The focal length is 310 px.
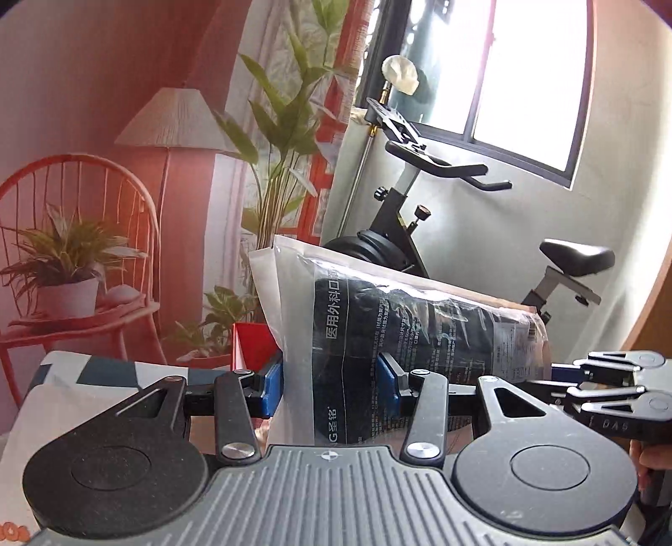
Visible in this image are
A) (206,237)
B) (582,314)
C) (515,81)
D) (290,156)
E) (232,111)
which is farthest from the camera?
(515,81)

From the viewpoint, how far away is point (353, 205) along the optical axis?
1.462 m

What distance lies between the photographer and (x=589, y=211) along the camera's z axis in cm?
80.9

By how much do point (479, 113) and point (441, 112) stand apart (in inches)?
7.70

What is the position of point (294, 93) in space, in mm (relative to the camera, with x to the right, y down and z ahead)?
(-86, -457, 650)

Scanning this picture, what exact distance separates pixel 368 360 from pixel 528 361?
6.60 inches

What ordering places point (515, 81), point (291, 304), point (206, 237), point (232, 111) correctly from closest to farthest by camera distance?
point (291, 304), point (232, 111), point (206, 237), point (515, 81)

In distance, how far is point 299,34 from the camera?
1.860ft

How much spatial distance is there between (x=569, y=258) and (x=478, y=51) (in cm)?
110.9

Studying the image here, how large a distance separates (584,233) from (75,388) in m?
1.427

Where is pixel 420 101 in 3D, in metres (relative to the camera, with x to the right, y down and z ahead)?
(0.454, -0.918, 1.345)

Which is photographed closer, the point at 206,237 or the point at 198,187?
the point at 198,187

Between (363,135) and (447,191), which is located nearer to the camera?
(447,191)

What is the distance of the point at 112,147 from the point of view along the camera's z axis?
0.430 meters

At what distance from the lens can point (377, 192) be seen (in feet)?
3.572

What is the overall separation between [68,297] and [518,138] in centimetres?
162.3

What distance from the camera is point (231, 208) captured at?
27.25 inches

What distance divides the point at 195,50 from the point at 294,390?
2.069 feet

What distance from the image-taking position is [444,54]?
1197mm

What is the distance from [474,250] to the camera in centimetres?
115.6

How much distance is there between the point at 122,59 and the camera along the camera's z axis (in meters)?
0.351

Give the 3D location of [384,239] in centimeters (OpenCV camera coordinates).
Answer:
(19.8, -16.2, 111.7)

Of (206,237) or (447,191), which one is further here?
(447,191)
